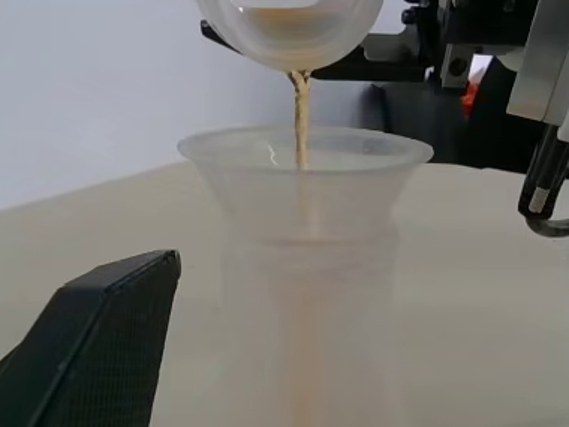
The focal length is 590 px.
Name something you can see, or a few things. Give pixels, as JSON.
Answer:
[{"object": "clear bottle", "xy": [307, 369]}, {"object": "funnel", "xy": [304, 161]}, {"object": "thin orange stream", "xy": [301, 116]}]

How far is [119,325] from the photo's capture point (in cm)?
7.4

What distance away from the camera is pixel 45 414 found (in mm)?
60

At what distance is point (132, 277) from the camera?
8.2 cm

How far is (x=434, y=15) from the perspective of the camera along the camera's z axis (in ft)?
0.610

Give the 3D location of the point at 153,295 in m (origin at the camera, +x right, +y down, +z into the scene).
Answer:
(-0.019, 0.012, 0.089)

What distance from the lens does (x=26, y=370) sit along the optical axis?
6.4 cm

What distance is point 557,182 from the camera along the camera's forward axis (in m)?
0.169

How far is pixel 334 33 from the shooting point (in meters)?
0.179

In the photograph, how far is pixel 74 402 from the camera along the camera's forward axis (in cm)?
6.4
